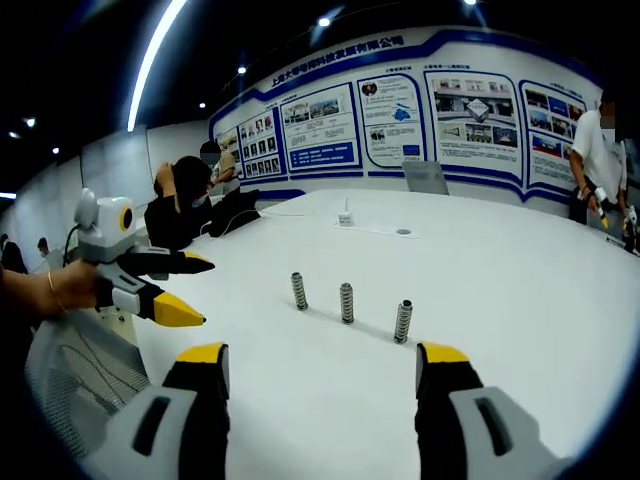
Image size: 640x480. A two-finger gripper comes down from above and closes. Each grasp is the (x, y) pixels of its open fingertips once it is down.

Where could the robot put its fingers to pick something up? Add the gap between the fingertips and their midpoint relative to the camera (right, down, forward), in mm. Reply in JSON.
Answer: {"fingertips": [[384, 335], [418, 312]], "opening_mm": 55, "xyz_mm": [88, 86, 213]}

